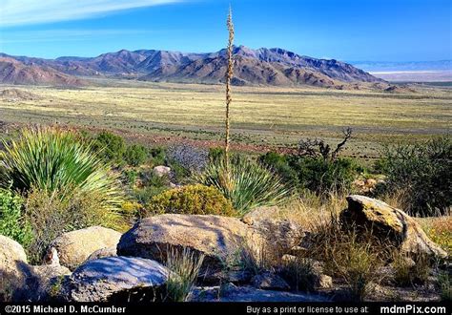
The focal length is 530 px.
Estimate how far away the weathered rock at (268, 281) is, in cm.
489.5
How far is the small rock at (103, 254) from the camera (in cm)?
601.6
